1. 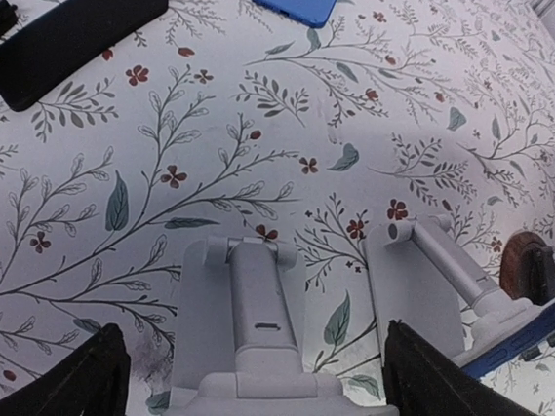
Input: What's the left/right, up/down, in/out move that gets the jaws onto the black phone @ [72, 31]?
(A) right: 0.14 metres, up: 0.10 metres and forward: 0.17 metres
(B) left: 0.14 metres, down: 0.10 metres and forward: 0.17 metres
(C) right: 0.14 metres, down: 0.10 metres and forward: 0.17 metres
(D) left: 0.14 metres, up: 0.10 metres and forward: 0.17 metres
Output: D
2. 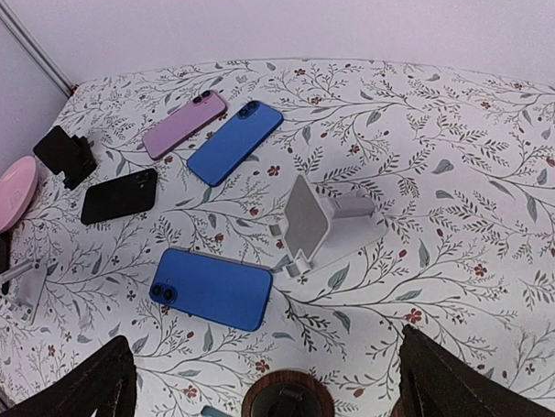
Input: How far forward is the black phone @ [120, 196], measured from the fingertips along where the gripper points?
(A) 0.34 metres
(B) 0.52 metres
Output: A
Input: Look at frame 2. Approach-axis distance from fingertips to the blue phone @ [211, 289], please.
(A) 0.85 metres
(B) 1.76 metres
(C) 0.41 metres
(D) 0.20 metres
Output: D
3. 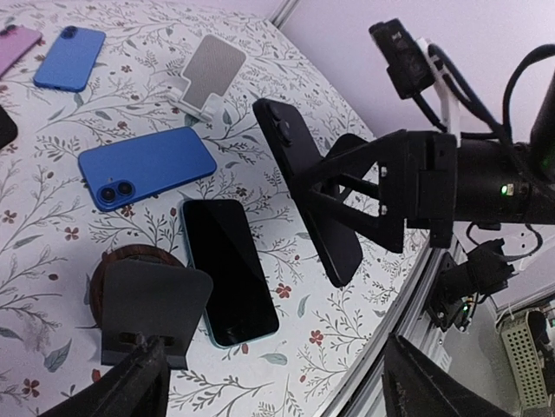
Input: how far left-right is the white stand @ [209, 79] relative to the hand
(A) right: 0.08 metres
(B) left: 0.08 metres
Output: B
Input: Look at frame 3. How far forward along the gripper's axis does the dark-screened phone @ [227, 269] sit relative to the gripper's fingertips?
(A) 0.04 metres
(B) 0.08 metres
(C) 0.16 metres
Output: C
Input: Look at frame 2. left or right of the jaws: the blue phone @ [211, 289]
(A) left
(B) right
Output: A
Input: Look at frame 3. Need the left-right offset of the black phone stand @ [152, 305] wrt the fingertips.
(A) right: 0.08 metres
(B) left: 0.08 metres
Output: B
